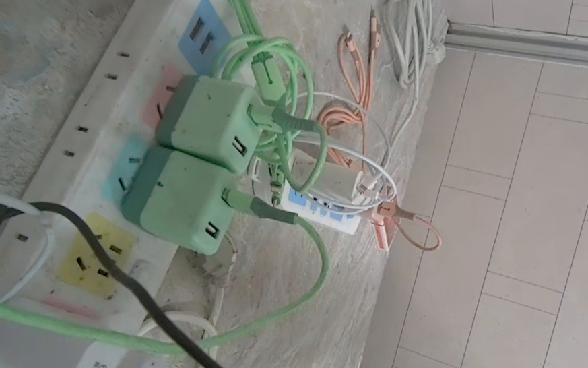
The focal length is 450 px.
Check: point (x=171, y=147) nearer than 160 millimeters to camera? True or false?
false

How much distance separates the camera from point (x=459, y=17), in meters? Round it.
0.83 meters

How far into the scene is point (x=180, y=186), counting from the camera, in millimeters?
243 millimeters

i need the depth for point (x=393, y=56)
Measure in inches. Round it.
24 inches

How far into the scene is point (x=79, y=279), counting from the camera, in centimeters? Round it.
24 centimeters

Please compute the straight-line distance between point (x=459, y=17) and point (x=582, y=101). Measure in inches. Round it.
10 inches

